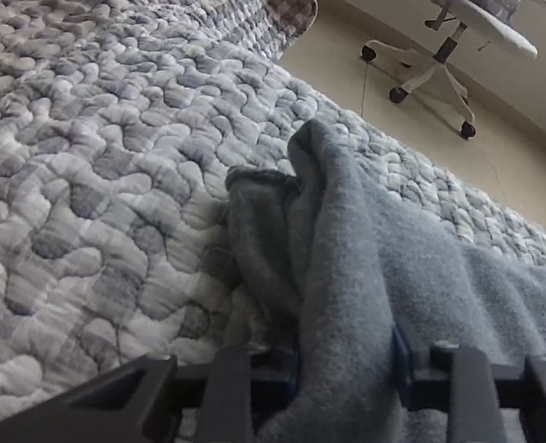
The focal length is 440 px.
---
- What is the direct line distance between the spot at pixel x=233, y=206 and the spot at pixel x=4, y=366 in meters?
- about 0.115 m
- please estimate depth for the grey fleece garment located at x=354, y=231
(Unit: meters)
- about 0.145 m
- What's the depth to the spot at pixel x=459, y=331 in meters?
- about 0.155 m
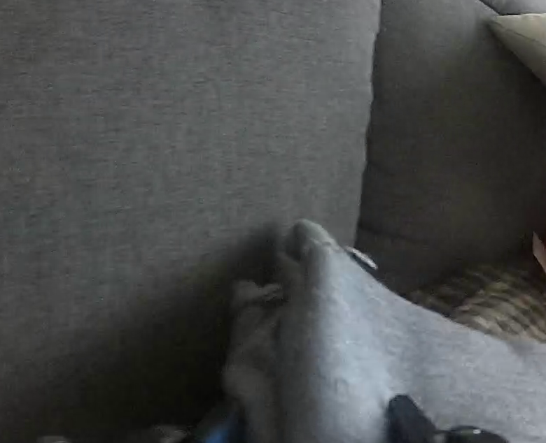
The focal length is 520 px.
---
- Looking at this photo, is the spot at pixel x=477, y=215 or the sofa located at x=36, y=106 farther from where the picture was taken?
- the spot at pixel x=477, y=215
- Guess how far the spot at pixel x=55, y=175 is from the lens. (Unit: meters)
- about 0.163 m
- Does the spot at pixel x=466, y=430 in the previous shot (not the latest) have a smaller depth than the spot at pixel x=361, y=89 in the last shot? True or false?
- true
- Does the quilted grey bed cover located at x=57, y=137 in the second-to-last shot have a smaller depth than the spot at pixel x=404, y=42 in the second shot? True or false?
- true
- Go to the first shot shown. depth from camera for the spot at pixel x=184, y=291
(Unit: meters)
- about 0.166 m
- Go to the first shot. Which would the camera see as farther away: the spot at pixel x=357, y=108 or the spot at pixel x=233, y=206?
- the spot at pixel x=357, y=108
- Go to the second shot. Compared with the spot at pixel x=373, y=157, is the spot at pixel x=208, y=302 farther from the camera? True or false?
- false
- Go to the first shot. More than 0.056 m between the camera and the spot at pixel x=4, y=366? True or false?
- true
